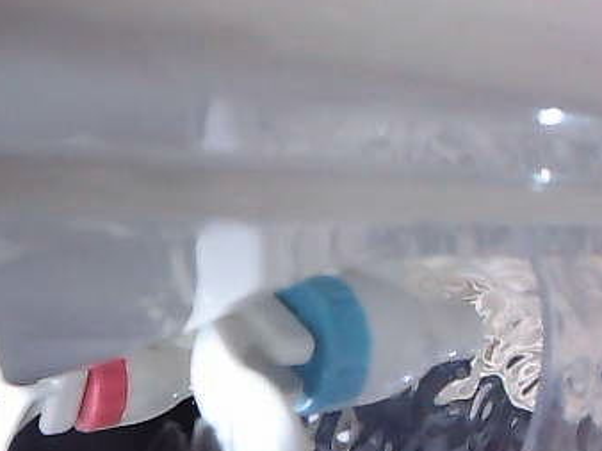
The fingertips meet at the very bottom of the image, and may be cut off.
Q1. how much do we shift the wrist sideways to center the fingers on the red-banded tap at x=102, y=394
Measure in mm.
A1. 36 millimeters to the left

Q2. Does the TCP fall short of the red-banded tap at x=102, y=394 after 40 millimeters along its heading? Yes or no?
A2. yes

